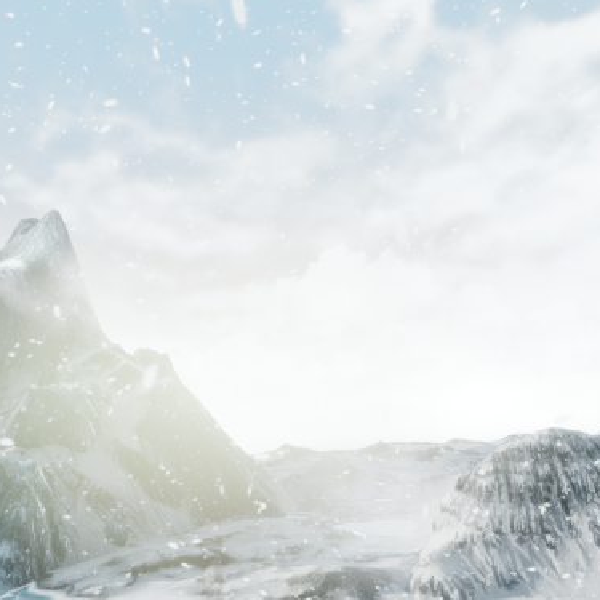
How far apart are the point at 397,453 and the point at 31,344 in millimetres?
48561

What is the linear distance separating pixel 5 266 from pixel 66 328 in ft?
44.7

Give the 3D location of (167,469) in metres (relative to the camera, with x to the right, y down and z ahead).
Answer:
(-8.99, 11.64, 32.82)

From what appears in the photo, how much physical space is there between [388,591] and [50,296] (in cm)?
4674

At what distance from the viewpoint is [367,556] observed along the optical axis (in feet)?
69.4

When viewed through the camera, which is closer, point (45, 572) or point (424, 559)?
point (424, 559)

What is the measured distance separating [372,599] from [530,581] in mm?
5291

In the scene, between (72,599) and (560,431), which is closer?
(72,599)

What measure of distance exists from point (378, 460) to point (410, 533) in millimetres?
42822

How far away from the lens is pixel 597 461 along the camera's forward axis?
19.6 meters

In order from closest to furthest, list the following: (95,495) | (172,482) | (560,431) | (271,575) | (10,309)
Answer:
1. (271,575)
2. (560,431)
3. (95,495)
4. (172,482)
5. (10,309)

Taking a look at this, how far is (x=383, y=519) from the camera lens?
105 feet

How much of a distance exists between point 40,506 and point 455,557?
2007cm

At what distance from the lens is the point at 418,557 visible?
20248mm

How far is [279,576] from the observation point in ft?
59.4

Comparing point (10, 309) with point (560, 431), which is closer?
point (560, 431)

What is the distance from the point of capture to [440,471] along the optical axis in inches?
1835

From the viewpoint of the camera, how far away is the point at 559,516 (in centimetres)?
1823

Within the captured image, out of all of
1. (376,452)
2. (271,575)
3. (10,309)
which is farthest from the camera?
(376,452)

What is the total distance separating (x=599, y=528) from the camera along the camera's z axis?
17347mm

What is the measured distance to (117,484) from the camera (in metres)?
29.7

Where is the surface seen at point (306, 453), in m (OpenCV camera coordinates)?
(0.88, 23.74, 74.82)

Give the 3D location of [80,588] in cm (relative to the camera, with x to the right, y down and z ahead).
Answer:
(-899, 1187, 1907)
